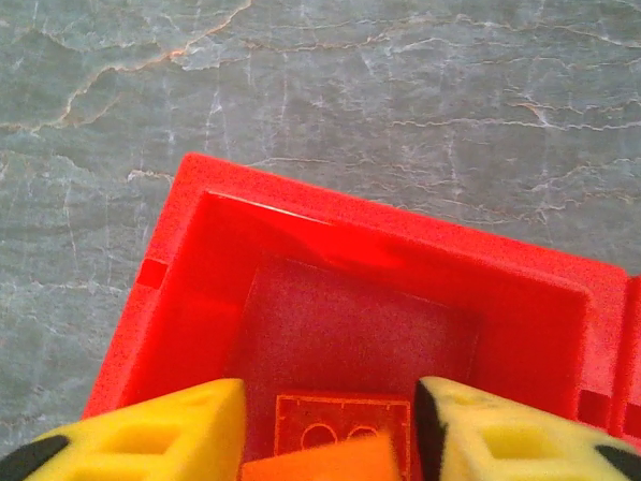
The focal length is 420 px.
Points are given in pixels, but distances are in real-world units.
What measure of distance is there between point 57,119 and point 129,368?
0.166m

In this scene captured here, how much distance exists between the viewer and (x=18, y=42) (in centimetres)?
22.3

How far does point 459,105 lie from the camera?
0.200 metres

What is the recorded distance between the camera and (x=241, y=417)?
0.100 meters

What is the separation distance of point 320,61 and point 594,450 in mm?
195

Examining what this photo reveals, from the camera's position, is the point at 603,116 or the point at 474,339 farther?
the point at 603,116

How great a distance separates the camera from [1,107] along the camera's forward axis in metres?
0.215

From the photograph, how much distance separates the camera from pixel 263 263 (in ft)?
0.600

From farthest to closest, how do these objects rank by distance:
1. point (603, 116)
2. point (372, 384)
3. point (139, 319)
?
point (603, 116)
point (372, 384)
point (139, 319)

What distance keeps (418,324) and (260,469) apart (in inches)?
3.79

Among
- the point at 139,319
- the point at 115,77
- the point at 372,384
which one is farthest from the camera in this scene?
the point at 115,77

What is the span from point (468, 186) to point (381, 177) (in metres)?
0.039

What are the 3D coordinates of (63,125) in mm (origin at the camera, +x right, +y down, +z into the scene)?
(-129, -58, 210)

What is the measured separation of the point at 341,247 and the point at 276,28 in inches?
5.57

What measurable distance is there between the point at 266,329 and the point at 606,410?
120mm

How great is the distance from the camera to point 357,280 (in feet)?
0.588

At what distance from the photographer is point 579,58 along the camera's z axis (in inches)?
7.95

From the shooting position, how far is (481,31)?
0.208 metres

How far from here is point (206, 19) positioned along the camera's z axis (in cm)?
21.9

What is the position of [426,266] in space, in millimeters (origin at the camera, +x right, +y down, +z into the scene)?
(31, 8, 124)

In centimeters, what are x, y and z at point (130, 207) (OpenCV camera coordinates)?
(-9.0, -1.5, 19.8)

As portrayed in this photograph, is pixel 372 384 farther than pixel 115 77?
No
